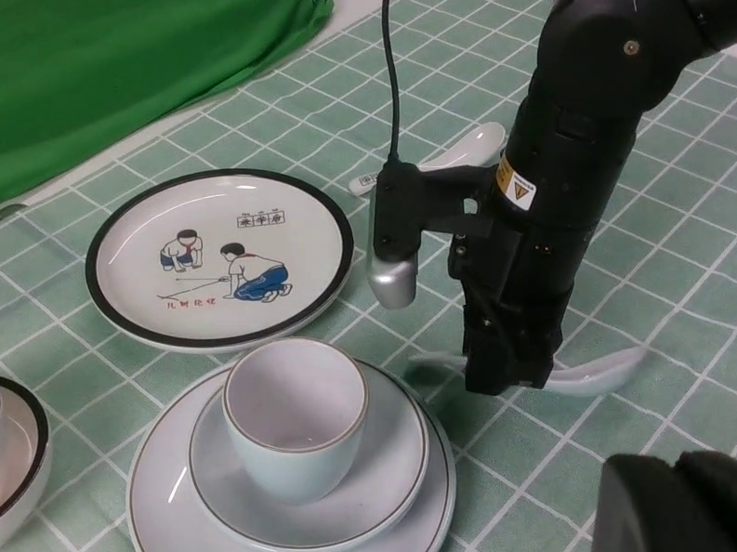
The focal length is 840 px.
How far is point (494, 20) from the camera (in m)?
0.866
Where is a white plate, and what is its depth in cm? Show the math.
Pixel: (242, 225)
Edge pixels: (85, 267), (351, 255)
Size in the image = √((351 − 85)² + (267 − 255)²) = 266 px
Real size ≈ 18.5 cm
Depth = focal length × real size ÷ size in the image = 840 × 18.5 ÷ 266 = 58.4 cm
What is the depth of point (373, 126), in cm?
73.9
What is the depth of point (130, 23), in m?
0.694
